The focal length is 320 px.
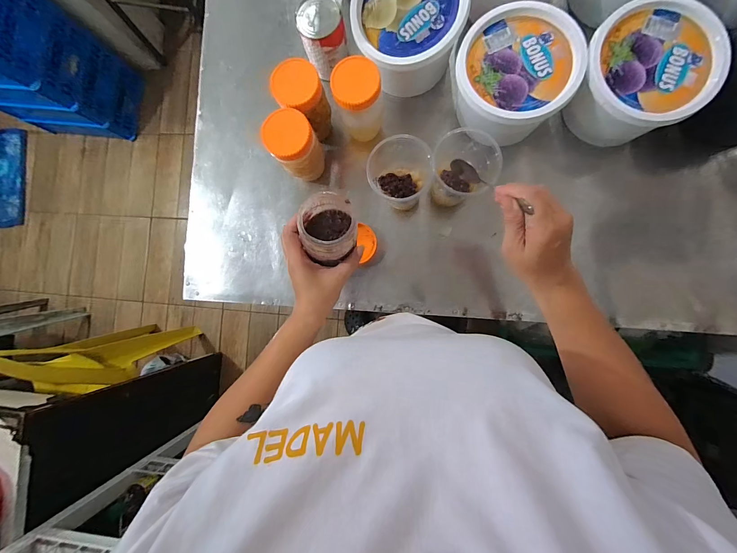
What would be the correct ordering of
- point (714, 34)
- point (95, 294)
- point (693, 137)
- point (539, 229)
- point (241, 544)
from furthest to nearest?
point (95, 294)
point (693, 137)
point (714, 34)
point (539, 229)
point (241, 544)

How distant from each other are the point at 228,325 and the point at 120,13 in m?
1.405

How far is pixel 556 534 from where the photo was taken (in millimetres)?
179

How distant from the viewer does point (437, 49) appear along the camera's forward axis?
47.3cm

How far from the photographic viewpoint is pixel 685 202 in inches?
22.38

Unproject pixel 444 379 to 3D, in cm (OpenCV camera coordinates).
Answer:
(6.1, 8.2, 25.5)

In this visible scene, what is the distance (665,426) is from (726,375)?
863mm

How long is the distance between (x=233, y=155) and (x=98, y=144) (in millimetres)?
1589

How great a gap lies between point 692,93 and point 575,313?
0.375 m

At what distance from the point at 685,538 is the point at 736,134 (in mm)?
634

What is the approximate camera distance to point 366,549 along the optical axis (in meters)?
0.180

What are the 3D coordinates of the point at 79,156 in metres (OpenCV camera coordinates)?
(-1.510, -0.629, 1.669)

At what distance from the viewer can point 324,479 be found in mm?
208

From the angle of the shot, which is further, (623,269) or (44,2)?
(44,2)

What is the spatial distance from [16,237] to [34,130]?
0.566m

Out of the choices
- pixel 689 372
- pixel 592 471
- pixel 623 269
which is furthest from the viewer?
pixel 689 372

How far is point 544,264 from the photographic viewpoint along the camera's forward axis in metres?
0.341

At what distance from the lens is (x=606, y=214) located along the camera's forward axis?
644 millimetres

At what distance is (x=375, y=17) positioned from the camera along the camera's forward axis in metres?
0.490

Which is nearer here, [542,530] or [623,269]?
[542,530]

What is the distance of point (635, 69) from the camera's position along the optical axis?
44.5 centimetres

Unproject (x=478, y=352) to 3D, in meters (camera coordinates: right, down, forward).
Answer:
(0.093, 0.064, 0.269)

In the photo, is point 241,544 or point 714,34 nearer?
point 241,544
